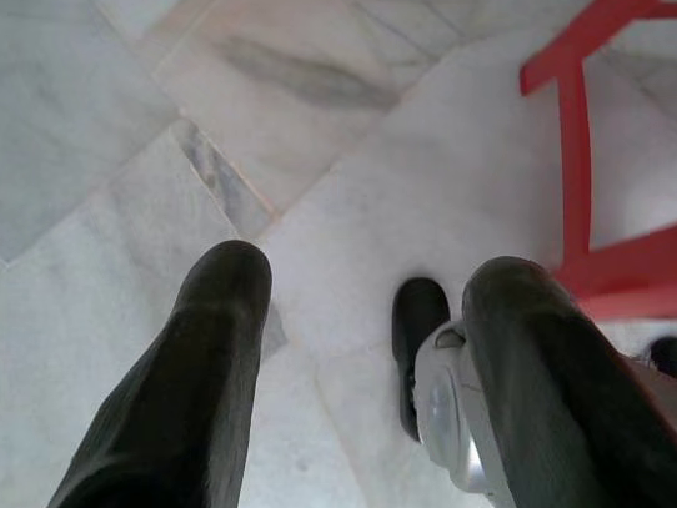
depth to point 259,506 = 24.9 inches.
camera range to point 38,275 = 27.3 inches.
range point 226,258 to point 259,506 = 24.6 inches.
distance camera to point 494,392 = 3.6 inches.
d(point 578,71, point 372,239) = 11.6 inches.
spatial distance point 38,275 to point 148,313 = 6.6 inches.
